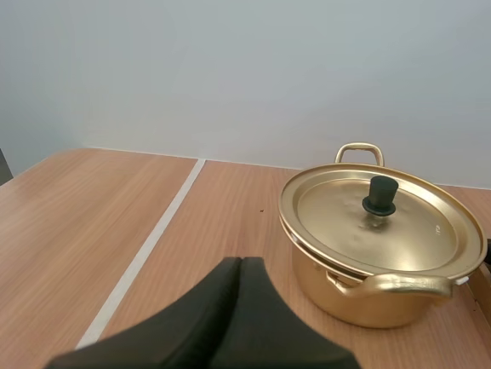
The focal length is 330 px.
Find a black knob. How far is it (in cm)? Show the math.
Location: (379, 202)
Edges: (377, 215), (382, 176)
Size in pixels = √((382 − 377)² + (215 − 176)²) = 39 px
Physical size ≈ 3.2 cm
Depth = focal length × physical size ÷ size in pixels = 330 × 3.2 ÷ 39 = 27.1 cm
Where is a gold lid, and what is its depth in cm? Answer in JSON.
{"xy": [431, 236], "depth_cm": 26.0}
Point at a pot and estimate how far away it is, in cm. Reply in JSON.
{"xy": [385, 242], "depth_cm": 24.8}
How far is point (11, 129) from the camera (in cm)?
51.1
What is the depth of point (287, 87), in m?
0.44
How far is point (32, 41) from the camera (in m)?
0.44
